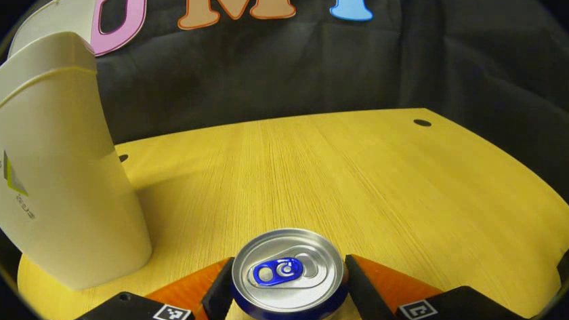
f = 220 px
Input: how far is it the spot at pixel 267,49 to the pop can @ 289,276
(Unit: metres)
Output: 0.599 metres
Input: Assess if the pop can @ 289,276 is at a larger distance from the camera than the spot at pixel 163,66. True or false?
Output: False
Input: Compute the depth of the spot at pixel 267,49 in camera coordinates. (Unit: metres)
Output: 0.524 metres
Input: What is the depth value of the wooden desk @ 370,189? (Unit: metres)
Output: 0.305 metres
